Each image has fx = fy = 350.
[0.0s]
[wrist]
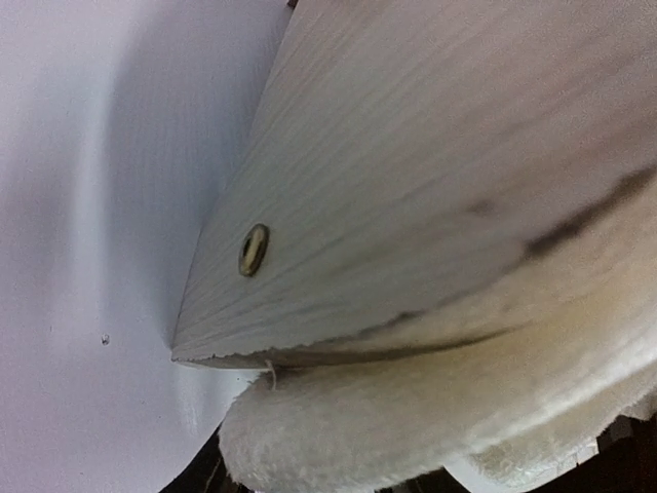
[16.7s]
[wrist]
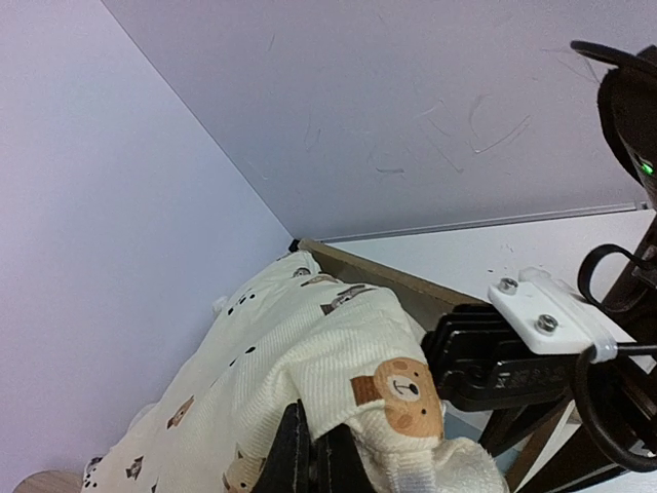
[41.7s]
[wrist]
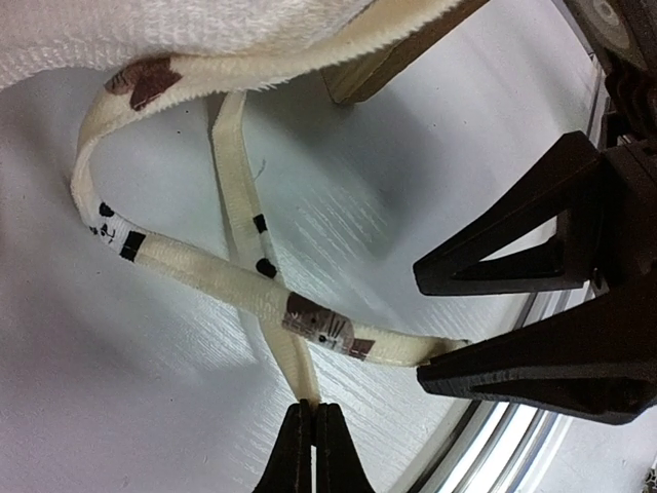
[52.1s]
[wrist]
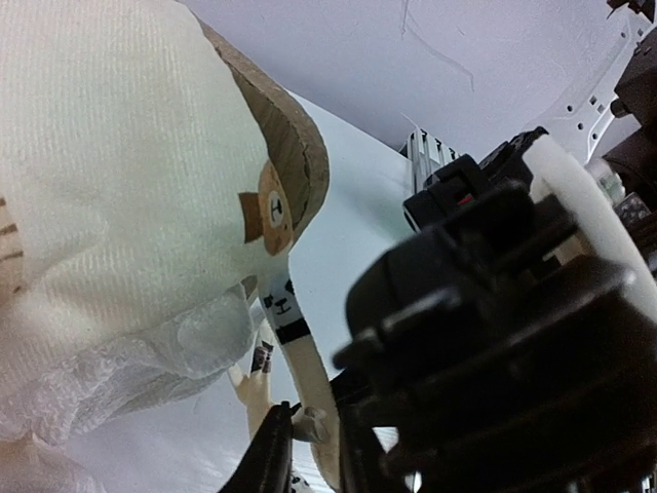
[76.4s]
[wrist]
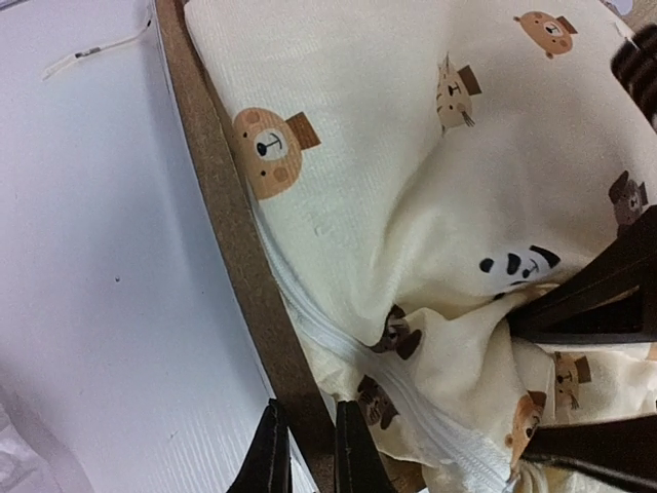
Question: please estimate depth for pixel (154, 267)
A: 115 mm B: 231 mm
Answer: B

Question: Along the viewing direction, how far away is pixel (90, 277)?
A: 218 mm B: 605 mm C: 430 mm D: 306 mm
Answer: A

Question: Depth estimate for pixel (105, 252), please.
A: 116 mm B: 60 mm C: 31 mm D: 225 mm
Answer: D

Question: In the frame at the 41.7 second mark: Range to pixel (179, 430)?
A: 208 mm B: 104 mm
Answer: B

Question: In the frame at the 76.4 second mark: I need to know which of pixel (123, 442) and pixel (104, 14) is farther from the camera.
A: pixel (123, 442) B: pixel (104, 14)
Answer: B

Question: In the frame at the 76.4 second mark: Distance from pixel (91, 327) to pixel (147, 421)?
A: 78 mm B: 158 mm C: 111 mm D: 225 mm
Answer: A

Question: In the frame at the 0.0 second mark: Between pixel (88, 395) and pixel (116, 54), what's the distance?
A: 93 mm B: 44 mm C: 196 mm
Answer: C

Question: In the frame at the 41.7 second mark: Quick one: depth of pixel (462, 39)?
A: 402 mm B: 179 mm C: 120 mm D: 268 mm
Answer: B

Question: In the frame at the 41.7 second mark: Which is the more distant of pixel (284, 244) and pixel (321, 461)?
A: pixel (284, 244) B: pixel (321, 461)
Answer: A

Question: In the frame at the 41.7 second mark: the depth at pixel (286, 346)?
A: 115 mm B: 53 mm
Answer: A

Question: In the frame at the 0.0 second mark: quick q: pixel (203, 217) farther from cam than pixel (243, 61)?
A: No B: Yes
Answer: A

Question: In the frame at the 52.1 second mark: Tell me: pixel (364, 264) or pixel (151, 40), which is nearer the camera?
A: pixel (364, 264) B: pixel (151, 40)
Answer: B

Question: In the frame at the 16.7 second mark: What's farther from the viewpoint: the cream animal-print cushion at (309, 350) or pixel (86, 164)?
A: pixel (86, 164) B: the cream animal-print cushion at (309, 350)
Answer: A

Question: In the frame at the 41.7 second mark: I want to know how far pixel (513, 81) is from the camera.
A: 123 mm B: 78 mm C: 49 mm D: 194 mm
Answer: D

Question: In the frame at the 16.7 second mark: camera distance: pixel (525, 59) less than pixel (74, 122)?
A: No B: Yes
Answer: B

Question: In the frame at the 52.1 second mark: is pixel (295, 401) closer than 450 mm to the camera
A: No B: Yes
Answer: B

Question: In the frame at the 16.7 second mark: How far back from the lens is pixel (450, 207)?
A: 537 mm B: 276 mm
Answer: A

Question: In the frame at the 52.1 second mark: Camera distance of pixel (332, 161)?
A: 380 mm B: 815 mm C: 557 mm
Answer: A

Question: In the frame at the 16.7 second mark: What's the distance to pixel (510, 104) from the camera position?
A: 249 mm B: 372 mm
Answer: B

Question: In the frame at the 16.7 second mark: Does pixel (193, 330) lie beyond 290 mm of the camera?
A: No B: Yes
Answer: B

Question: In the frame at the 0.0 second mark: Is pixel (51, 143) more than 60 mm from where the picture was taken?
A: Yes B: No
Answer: A

